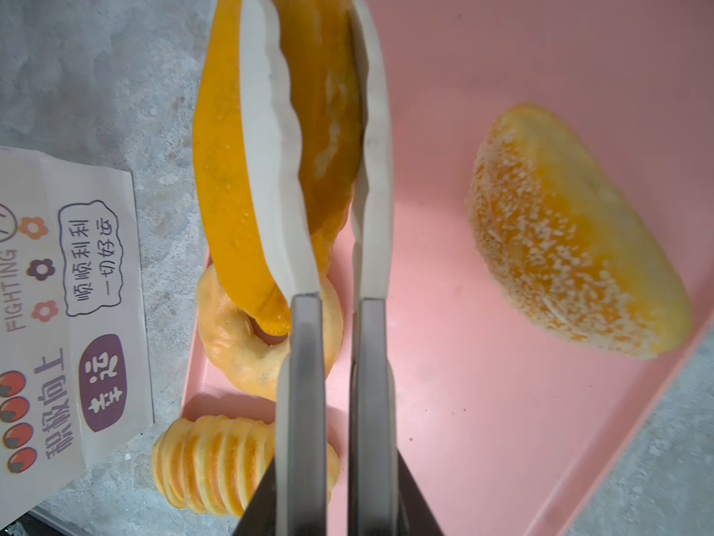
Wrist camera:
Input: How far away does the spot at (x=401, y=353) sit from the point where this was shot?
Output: Approx. 19.4 cm.
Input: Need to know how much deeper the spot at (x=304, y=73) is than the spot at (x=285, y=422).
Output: Approx. 2.0 cm.
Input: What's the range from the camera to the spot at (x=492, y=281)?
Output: Approx. 17.7 cm.
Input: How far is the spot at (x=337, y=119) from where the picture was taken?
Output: Approx. 8.9 cm.
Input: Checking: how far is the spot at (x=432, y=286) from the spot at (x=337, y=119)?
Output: Approx. 11.9 cm.
